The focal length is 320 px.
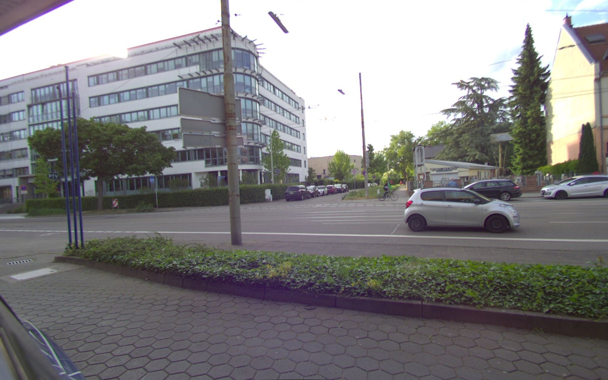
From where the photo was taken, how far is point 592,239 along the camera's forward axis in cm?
808

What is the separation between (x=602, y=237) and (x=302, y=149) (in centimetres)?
6476

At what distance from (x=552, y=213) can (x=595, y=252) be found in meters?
7.80

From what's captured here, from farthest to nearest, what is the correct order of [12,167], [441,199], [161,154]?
[12,167]
[161,154]
[441,199]

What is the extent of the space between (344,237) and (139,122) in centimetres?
4389

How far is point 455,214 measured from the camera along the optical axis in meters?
10.1

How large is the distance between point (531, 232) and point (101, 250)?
11.7 metres

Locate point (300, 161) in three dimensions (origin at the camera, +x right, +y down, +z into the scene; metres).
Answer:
(0.22, -5.87, 69.97)

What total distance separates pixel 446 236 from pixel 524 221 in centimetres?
412

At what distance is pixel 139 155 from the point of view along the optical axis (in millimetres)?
30884

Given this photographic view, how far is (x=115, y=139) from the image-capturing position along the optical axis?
2938cm

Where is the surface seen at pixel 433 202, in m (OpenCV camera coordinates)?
(4.43, 0.44, 10.41)

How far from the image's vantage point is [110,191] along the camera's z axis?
52.1 metres

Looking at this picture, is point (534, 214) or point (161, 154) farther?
point (161, 154)

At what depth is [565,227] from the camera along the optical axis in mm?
9680

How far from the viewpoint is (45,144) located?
29.1 metres

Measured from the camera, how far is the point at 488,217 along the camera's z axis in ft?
32.2

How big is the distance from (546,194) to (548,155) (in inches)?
807

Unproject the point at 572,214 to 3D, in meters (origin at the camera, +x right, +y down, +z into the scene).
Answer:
(10.72, 0.97, 12.40)

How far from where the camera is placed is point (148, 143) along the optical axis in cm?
3239

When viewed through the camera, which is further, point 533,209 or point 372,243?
point 533,209

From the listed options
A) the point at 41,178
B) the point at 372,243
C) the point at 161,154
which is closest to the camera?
the point at 372,243

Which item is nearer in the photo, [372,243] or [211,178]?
[372,243]
